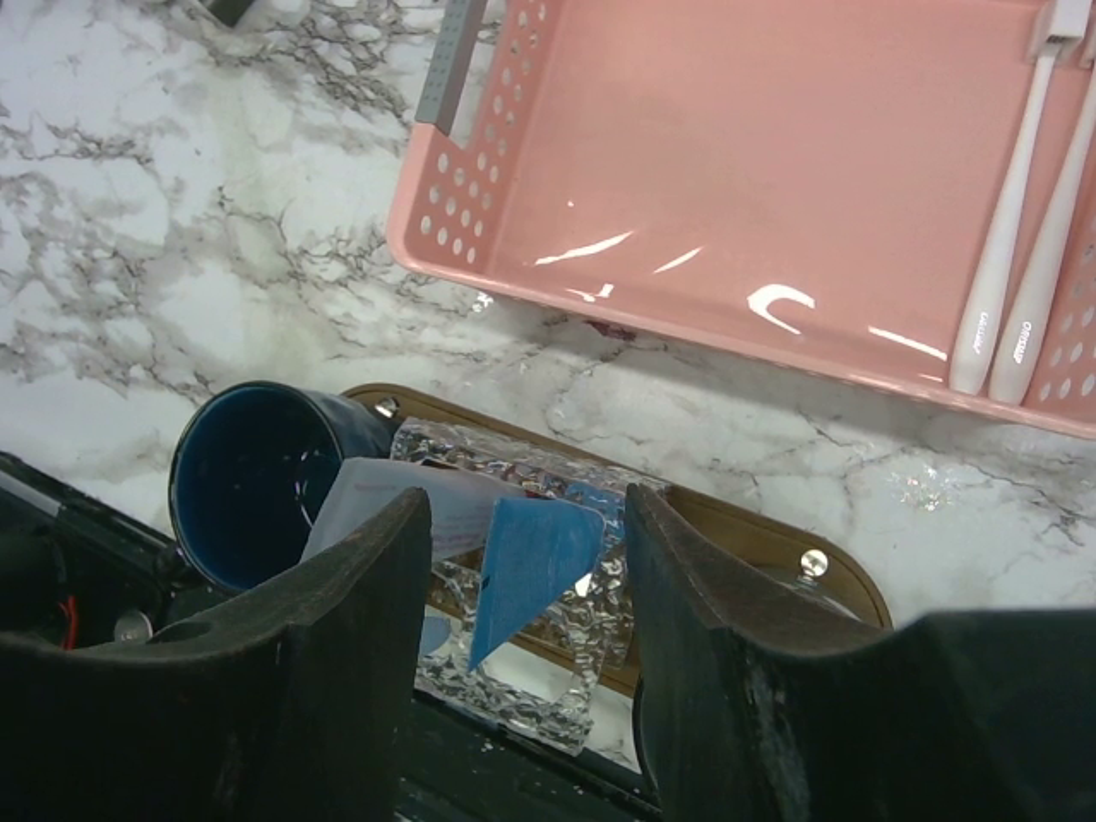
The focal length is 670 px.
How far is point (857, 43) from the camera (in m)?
0.323
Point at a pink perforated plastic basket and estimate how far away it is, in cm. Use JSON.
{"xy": [756, 178], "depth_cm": 33.3}
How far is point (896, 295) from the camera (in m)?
0.312
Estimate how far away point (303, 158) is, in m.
0.411
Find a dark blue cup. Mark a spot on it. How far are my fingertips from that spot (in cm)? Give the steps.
Where the fingertips would meet: pixel (526, 504), depth ≈ 14.9 cm
Dark blue cup: pixel (261, 454), depth ≈ 32.4 cm
Forward = object depth - fingertip depth = 32.4 - 14.9 = 17.5 cm
Right of the fingertips ≈ -13.6 cm
Down from the fingertips ≈ -0.1 cm
Total distance = √(forward² + right² + down²) = √(17.5² + (-13.6)² + (-0.1)²) = 22.2 cm
